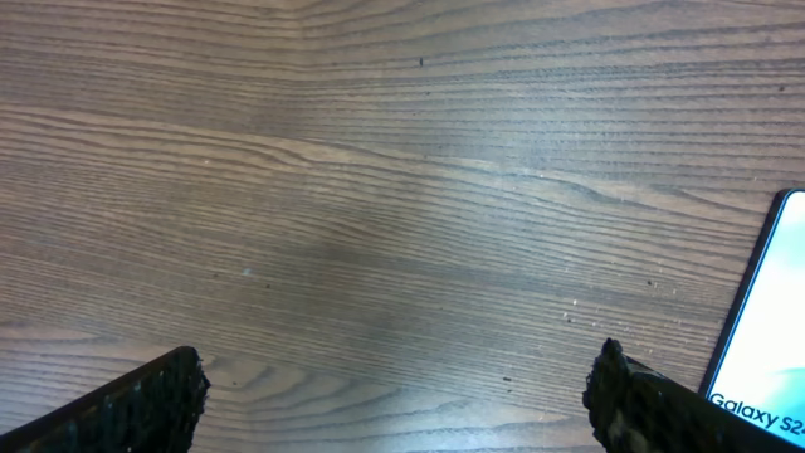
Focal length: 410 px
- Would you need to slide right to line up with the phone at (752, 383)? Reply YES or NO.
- YES.
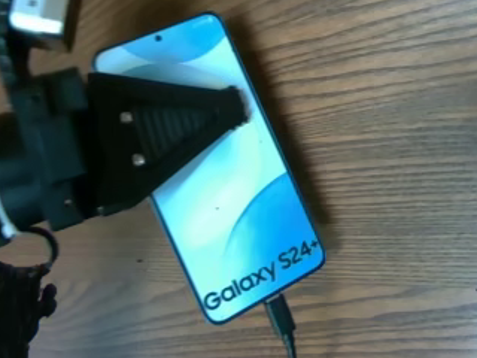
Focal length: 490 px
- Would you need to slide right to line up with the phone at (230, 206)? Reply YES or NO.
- NO.
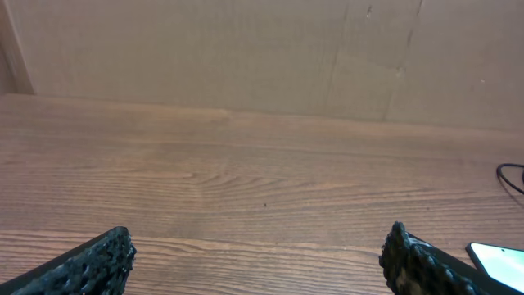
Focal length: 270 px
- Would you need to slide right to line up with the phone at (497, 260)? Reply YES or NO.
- YES.
